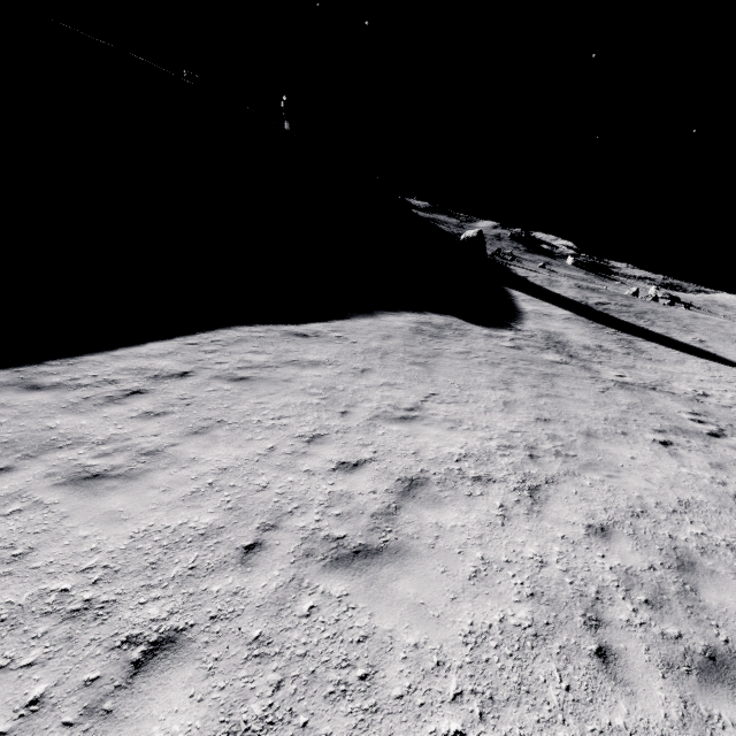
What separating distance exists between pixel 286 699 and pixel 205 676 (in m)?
0.78

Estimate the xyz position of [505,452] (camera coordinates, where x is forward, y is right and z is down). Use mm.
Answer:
(7781, 2906, 1787)

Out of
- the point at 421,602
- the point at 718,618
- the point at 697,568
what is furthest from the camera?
the point at 697,568

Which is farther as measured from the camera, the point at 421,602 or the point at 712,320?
the point at 712,320

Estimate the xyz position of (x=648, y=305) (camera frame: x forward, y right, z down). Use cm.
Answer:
(3962, 3015, -675)

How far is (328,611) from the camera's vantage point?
160 inches

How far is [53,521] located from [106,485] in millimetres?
764

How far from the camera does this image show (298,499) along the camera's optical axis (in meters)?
5.65

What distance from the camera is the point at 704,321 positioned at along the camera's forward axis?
36.2m

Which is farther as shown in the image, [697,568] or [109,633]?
[697,568]

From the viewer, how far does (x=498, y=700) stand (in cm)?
342

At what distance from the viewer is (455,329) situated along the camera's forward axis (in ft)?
60.5

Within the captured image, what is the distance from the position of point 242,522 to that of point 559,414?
8904 millimetres

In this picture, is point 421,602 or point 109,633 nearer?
point 109,633

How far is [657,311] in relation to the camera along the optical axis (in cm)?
3700

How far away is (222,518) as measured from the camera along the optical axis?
16.8 ft

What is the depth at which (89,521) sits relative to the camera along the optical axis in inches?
190

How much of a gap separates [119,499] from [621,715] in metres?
6.32

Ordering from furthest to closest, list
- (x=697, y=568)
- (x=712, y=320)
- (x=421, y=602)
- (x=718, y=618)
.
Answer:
(x=712, y=320) → (x=697, y=568) → (x=718, y=618) → (x=421, y=602)

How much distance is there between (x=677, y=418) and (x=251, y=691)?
1448cm

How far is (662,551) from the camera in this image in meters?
5.67

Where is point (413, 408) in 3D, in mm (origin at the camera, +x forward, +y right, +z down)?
(9203, 1136, 1021)

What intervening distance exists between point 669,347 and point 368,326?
76.4 ft
